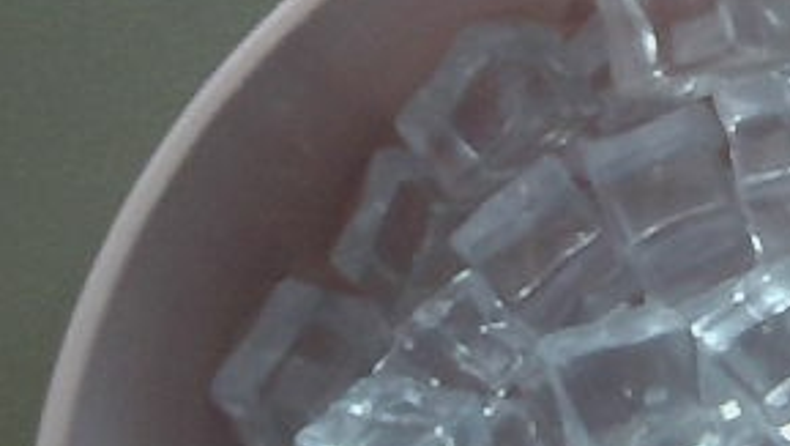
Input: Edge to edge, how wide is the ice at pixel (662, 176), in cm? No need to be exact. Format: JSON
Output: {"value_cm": 2}
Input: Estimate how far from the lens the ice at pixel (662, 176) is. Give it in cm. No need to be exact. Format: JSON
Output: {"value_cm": 21}
